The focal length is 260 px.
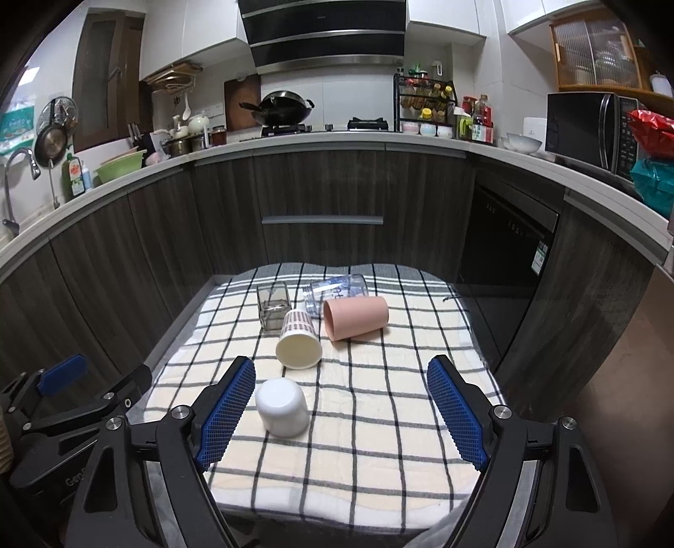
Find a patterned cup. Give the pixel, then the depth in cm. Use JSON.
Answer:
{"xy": [298, 342], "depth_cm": 38.6}

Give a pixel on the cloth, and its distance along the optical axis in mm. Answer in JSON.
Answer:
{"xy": [379, 401], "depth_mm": 354}

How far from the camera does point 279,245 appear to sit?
1290 millimetres

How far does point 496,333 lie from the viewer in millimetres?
787

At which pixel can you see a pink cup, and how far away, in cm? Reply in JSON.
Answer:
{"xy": [356, 316], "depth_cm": 43.4}

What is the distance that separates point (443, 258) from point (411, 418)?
1047 millimetres

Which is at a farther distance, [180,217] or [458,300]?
[180,217]

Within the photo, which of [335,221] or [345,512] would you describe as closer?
[345,512]

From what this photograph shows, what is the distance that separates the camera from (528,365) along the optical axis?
55.9 centimetres

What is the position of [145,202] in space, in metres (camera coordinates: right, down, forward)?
(-0.827, -0.374, 0.816)

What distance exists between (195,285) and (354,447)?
129.6cm

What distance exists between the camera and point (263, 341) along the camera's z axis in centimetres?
46.1

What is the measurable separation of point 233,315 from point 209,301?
0.335ft

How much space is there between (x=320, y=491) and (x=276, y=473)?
0.061 metres

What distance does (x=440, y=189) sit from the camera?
1.036m

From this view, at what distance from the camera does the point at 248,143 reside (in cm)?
98.1

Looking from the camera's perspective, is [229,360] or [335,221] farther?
[335,221]

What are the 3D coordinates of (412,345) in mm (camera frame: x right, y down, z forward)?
(128, 100, 445)

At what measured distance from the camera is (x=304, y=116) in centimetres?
116.0

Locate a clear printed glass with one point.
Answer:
(335,291)

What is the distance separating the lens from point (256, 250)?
1.316 m

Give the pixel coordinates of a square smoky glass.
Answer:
(274,304)
